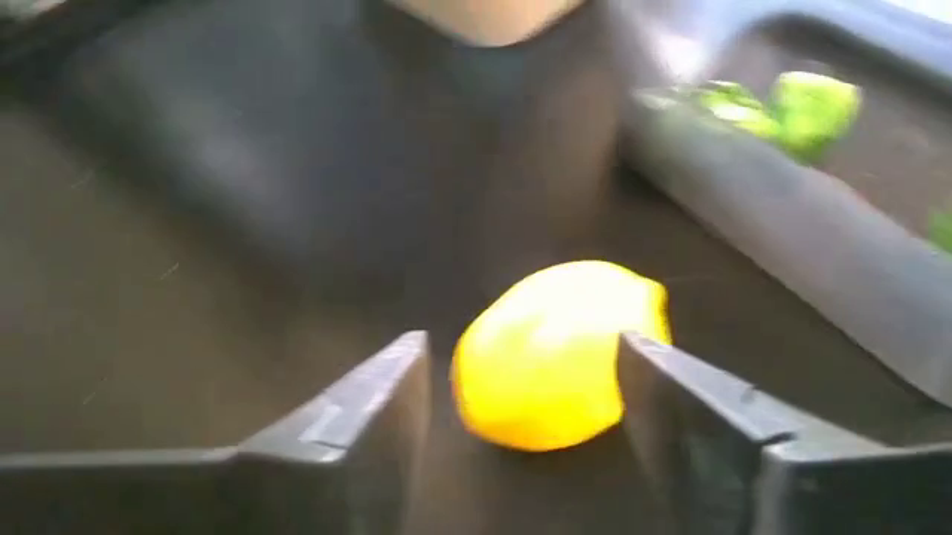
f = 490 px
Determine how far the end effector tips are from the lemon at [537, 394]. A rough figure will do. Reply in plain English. Close to 3 cm.
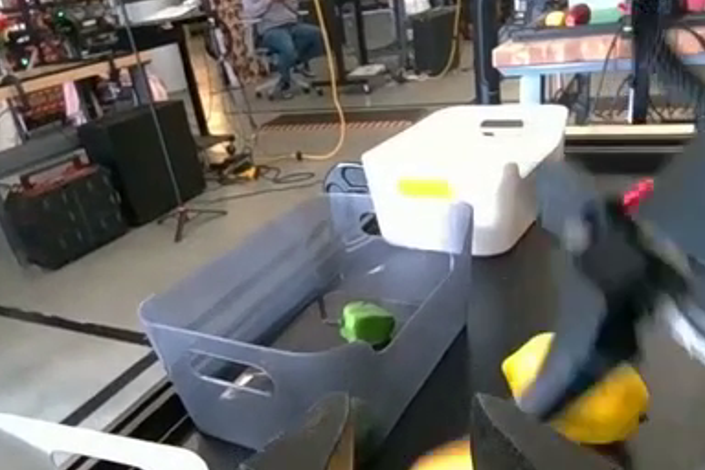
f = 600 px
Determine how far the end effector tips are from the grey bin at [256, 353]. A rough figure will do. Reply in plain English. Close to 18 cm.
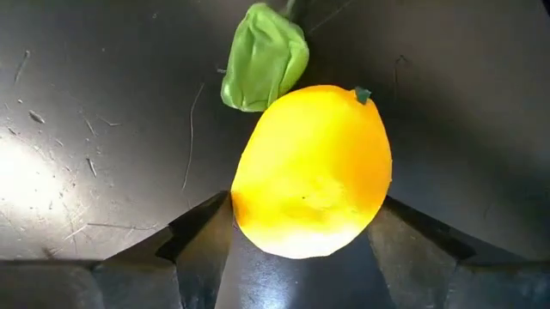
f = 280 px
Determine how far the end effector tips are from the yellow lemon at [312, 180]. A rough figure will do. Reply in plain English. Close to 3 cm.
